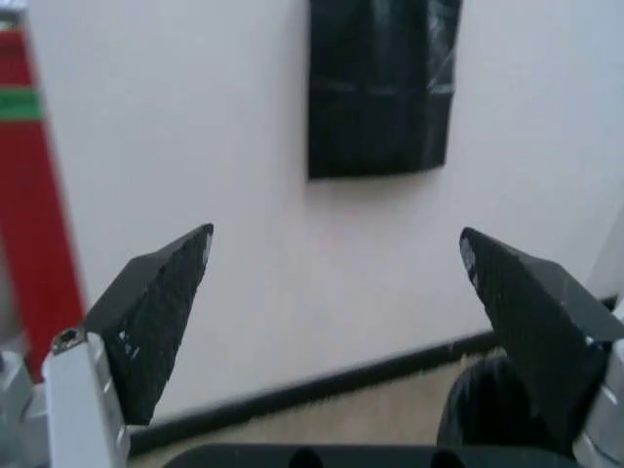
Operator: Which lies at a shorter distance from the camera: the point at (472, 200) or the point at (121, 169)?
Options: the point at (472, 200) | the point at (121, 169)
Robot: the point at (121, 169)
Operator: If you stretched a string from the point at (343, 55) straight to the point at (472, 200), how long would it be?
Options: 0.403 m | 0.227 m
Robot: 0.403 m
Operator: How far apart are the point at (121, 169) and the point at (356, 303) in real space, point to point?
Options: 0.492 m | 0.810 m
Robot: 0.492 m
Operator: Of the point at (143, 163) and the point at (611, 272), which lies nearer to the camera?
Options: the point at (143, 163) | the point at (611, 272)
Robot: the point at (143, 163)
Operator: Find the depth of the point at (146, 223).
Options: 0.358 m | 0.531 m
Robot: 0.531 m
